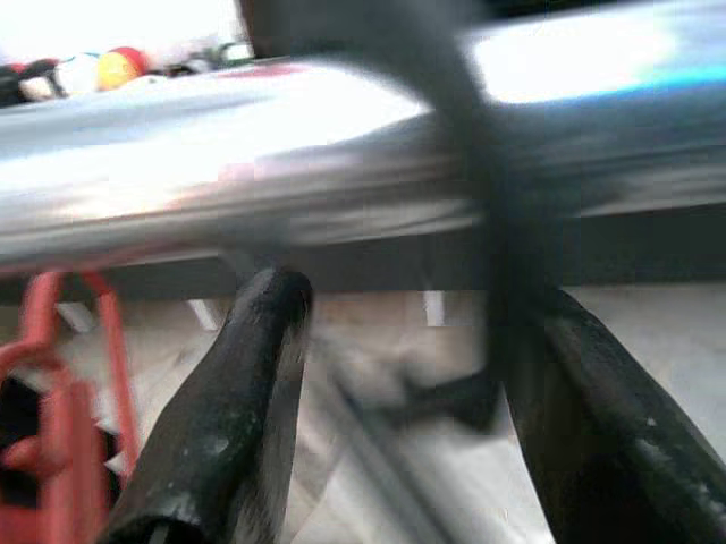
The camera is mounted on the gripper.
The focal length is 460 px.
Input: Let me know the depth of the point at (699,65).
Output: about 6.6 cm
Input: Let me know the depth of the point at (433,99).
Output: about 7.1 cm
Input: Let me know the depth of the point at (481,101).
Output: about 7.0 cm
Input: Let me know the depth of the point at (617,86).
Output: about 6.7 cm
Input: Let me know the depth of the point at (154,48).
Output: about 104.3 cm
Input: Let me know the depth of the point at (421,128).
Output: about 7.4 cm
